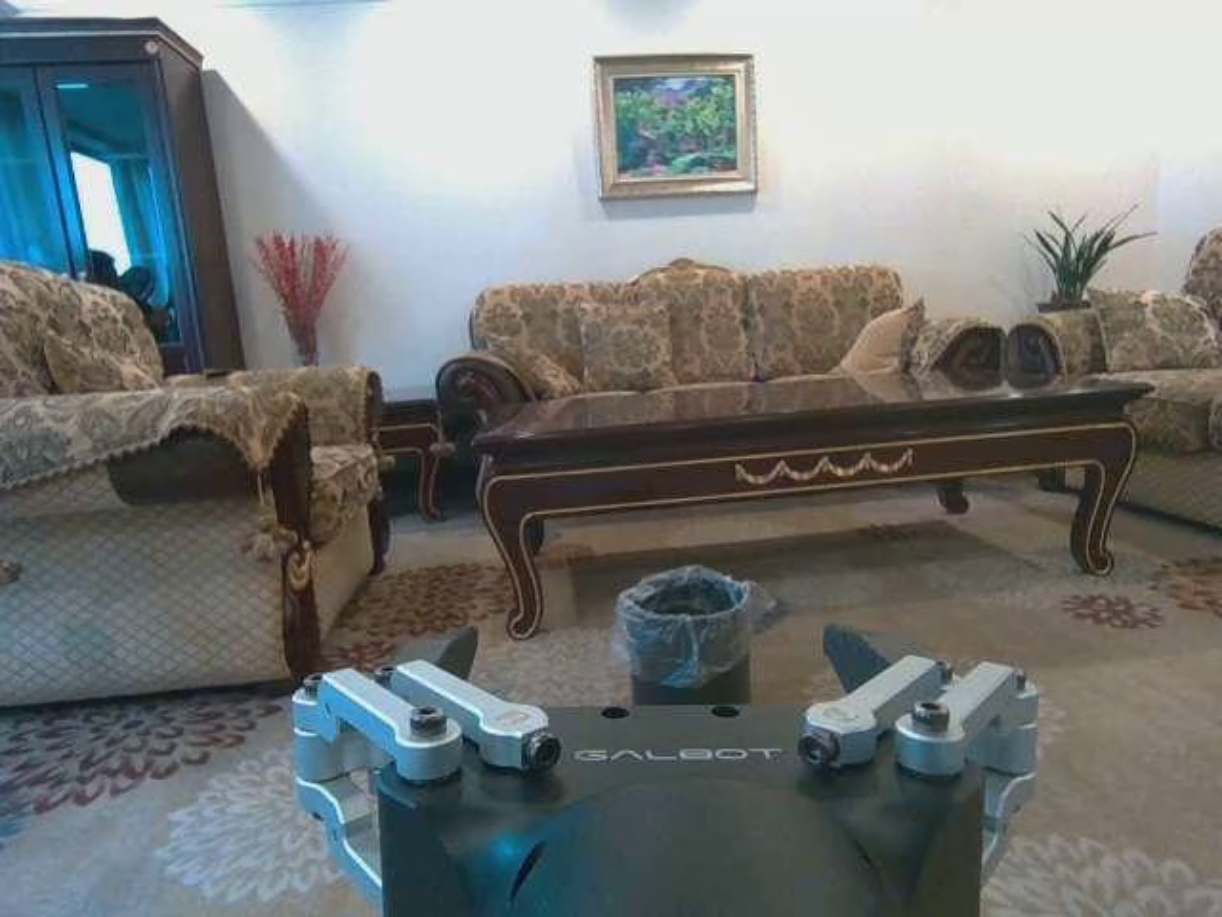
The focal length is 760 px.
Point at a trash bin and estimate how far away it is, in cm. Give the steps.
Pixel: (686, 627)
Opposite edges: (615, 635), (751, 635)
Span in the image = 751 - 615 = 136 px
Actual span ≈ 23.2 cm
Depth = focal length * actual span / span in the image = 760 * 23.2 / 136 = 129.6 cm
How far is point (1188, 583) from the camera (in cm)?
189.9
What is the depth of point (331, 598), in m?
1.89
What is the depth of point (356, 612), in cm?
211.8
